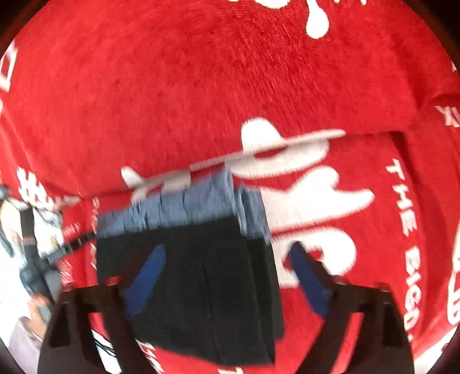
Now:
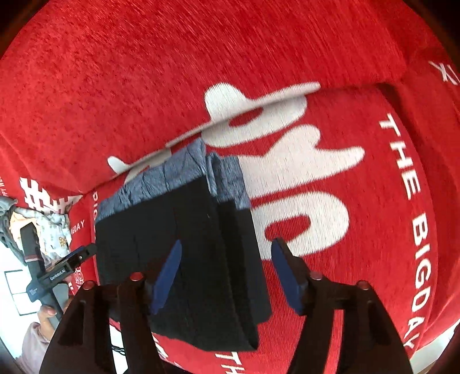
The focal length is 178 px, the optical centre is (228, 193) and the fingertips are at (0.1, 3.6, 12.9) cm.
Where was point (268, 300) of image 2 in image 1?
[282, 323]
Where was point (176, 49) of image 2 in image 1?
[223, 74]
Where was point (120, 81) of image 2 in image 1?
[154, 93]
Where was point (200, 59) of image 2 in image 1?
[244, 90]
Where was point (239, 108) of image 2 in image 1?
[271, 144]
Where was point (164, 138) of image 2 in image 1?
[189, 160]
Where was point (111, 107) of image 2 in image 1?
[139, 118]
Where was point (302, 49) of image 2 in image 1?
[337, 97]
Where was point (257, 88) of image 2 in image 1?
[292, 128]
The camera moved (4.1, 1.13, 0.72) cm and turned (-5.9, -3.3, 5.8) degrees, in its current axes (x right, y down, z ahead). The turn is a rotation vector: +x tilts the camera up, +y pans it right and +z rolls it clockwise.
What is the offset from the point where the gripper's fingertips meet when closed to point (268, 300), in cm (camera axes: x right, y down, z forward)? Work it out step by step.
In image 1: (282, 323)
Lens distortion: too large to triangulate
Depth by eye ≈ 16.3 cm
Right of the camera ≈ 4.3 cm
Down from the camera ≈ 11.7 cm
Offset = (right, down, depth) − fingertips = (4.3, 11.7, 16.3) − (0.1, 3.6, 12.9) = (4.2, 8.1, 3.4) cm
Would the fingertips close on that exact spot? no
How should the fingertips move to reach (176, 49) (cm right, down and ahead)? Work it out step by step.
In image 1: (223, 74)
Lens distortion: too large to triangulate
Depth by eye ≈ 12.0 cm
Right of the camera ≈ -4.8 cm
Down from the camera ≈ -13.5 cm
Offset = (right, down, depth) − fingertips = (-4.8, -13.5, 12.0) − (0.1, 3.6, 12.9) = (-4.9, -17.1, -0.9) cm
Would the fingertips close on that exact spot? no
